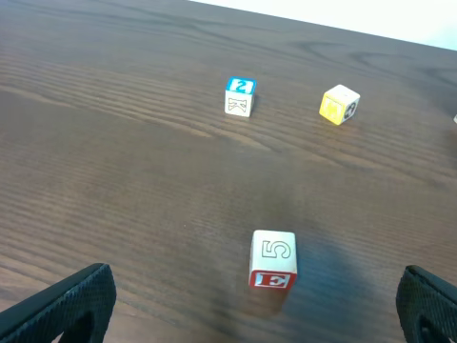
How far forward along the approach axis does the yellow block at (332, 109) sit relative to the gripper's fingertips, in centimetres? The yellow block at (332, 109): 27.5 cm.
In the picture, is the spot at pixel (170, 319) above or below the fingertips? The spot at pixel (170, 319) appears below the fingertips in the picture.
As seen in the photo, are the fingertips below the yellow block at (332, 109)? Yes.
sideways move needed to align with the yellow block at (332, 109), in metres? My estimate is 0.090 m to the right.
